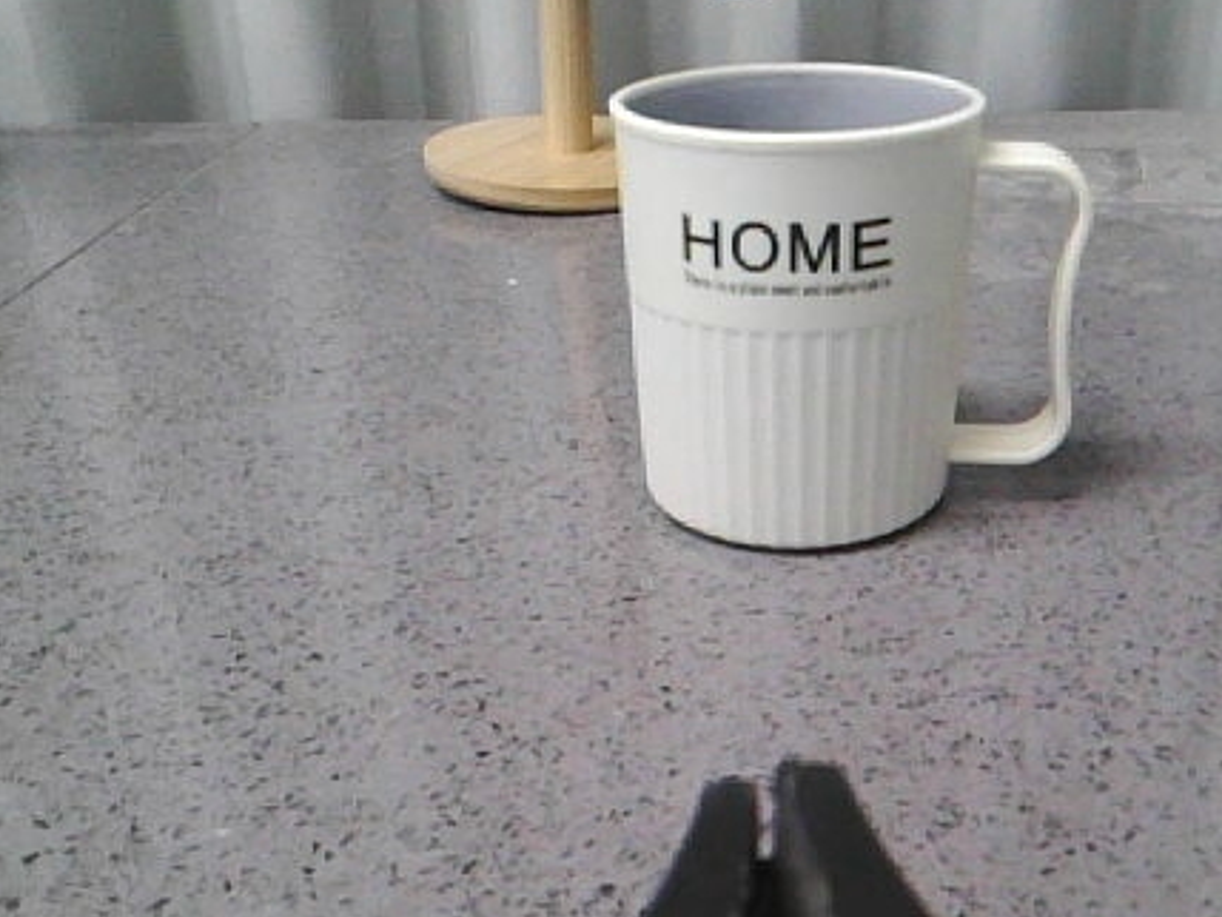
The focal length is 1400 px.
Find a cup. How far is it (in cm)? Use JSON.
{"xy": [799, 308], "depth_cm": 29.4}
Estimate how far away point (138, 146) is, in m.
0.68
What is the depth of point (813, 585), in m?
0.31
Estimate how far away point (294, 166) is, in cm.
64.6
